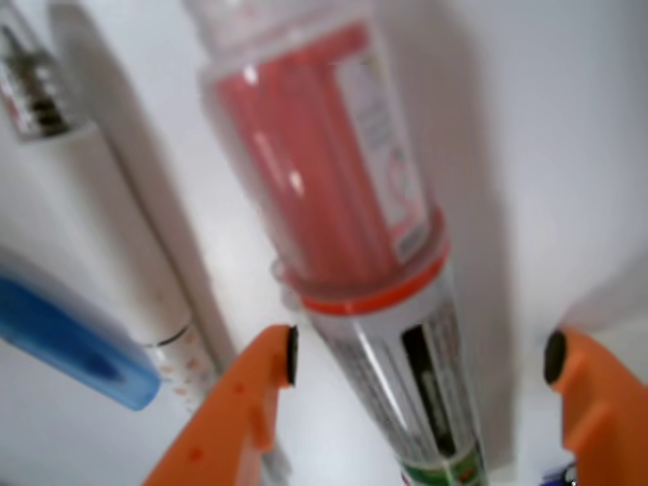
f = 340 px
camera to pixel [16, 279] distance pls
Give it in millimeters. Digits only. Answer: 79
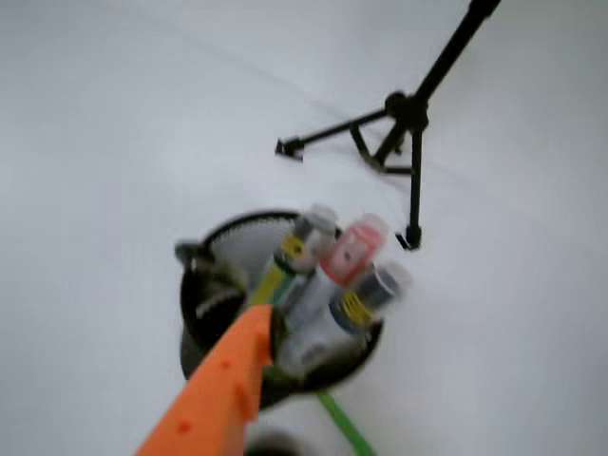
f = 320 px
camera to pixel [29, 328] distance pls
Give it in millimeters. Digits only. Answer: 187
